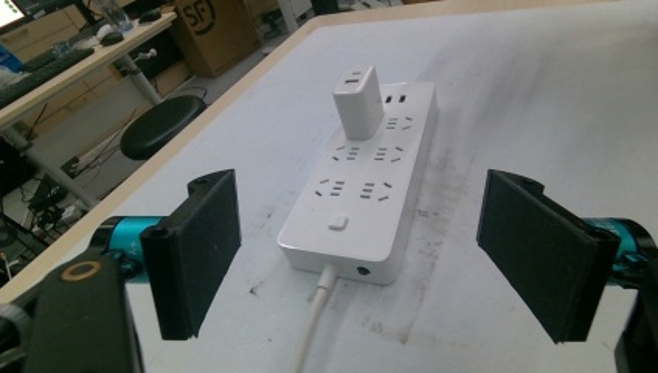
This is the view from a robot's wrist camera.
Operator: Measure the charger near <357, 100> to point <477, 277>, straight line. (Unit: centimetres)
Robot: 16.1 cm.
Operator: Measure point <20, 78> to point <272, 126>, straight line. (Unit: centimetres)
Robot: 137.4 cm.
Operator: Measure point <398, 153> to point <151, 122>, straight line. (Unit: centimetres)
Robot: 109.7 cm.
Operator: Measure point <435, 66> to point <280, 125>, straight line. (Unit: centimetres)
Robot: 20.8 cm.
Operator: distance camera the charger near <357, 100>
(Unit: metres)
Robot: 0.279 m.
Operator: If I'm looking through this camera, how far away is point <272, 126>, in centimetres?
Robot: 42.8 cm.
